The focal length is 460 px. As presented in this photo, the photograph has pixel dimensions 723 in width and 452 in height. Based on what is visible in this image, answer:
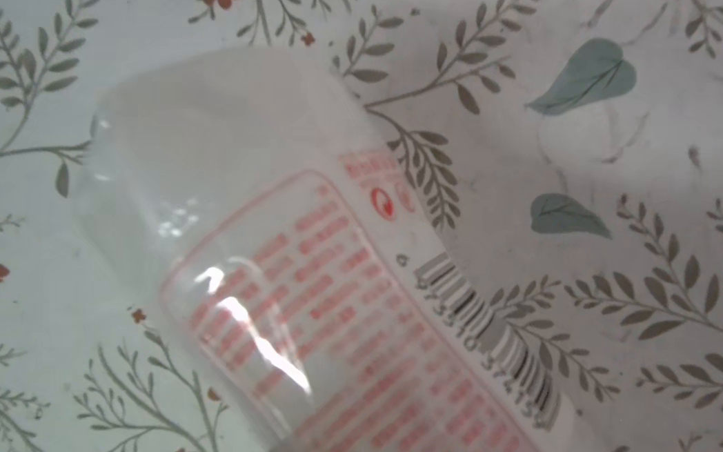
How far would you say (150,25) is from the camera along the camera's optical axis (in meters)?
0.17

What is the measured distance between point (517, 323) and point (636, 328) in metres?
0.03

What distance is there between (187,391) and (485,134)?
0.11m

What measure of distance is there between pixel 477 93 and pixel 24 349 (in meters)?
0.15

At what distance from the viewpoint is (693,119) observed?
120 millimetres

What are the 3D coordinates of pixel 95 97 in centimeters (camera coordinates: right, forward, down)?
(-8.1, 17.3, -3.7)

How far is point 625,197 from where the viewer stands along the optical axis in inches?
4.77

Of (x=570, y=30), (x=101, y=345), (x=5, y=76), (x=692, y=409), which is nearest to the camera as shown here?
(x=692, y=409)

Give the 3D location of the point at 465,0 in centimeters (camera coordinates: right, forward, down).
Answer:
(3.3, 14.6, -6.5)

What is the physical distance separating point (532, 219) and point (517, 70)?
0.141 ft

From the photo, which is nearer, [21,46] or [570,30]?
[570,30]

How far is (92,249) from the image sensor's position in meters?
0.16

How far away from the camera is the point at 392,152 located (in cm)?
14.3

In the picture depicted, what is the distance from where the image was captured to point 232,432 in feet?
0.46

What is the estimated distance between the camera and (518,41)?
0.455ft

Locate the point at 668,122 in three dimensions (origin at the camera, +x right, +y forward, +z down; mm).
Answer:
(89, 122, -29)

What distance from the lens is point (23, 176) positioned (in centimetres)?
17.4

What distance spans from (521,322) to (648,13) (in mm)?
95

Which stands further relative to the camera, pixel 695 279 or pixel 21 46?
pixel 21 46

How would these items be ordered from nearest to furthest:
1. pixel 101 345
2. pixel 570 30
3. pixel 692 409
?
pixel 692 409 < pixel 570 30 < pixel 101 345

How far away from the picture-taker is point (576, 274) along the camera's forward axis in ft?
0.40

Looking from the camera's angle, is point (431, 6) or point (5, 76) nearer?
point (431, 6)
